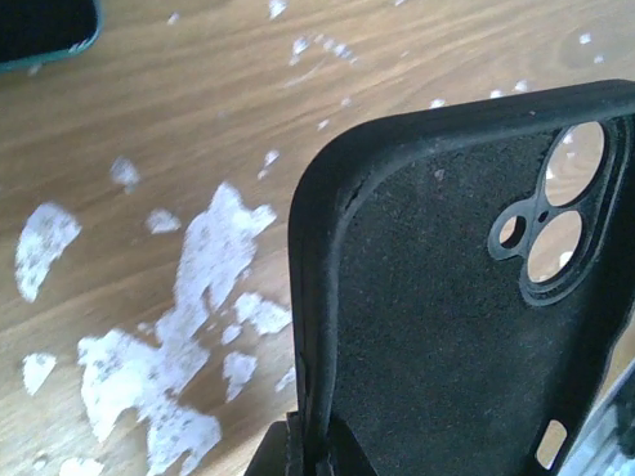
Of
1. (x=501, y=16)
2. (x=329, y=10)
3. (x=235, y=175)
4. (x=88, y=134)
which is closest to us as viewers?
(x=88, y=134)

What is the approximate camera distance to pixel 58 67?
141 mm

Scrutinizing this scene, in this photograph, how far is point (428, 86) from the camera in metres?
0.237

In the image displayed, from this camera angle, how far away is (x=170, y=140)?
6.38 inches

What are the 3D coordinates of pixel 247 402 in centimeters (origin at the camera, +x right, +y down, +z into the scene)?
(-2.6, 6.2, 18.6)

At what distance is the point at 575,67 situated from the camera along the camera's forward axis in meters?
0.320

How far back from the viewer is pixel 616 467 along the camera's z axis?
424 mm

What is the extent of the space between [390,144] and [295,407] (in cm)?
14.9

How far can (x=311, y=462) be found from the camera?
83 millimetres

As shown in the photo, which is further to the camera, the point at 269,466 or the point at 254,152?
the point at 254,152

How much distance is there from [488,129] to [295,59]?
12.1cm

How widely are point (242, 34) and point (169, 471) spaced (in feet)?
0.499

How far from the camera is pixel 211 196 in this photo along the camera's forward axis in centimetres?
17.2

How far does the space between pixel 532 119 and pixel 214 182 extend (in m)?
0.111

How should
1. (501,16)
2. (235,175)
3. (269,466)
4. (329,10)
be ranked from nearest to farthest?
(269,466), (235,175), (329,10), (501,16)

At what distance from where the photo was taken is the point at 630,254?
147 millimetres

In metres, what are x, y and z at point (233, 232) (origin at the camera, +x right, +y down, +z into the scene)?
(-0.030, -0.002, 0.178)

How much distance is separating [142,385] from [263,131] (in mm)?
96

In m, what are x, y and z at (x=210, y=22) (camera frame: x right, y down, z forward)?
(-0.035, -0.070, 0.168)

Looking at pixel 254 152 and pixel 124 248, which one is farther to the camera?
pixel 254 152

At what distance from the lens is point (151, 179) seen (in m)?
0.159

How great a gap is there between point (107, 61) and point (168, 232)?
53mm

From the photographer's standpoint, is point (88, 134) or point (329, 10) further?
point (329, 10)
